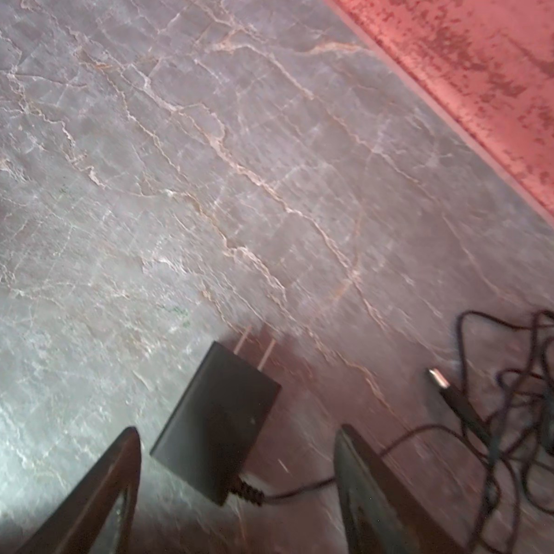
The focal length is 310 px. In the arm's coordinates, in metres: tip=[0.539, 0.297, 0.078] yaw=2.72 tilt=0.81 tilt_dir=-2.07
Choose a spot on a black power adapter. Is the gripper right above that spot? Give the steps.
Black power adapter: pixel (217, 421)
Spot straight below the gripper: (222, 431)
Gap right in the image ≈ -0.002 m
Gap up in the image ≈ 0.004 m
Image right, in the arm's axes = (cos(yaw), sin(yaw)) = (cos(2.72), sin(2.72)) = (-0.912, 0.409)
Image up, in the arm's axes = (-sin(yaw), cos(yaw)) = (-0.409, -0.912)
Move = gap right × image right + gap up × image up = -0.002 × (-0.912, 0.409) + 0.004 × (-0.409, -0.912) = (0.000, -0.004) m
Target = tip + move = (0.539, 0.297) + (0.000, -0.004) = (0.539, 0.293) m
Distance to move = √(0.000² + (-0.004)²) = 0.004 m
Lined up (within 0.02 m)? 0.004 < 0.02, so yes
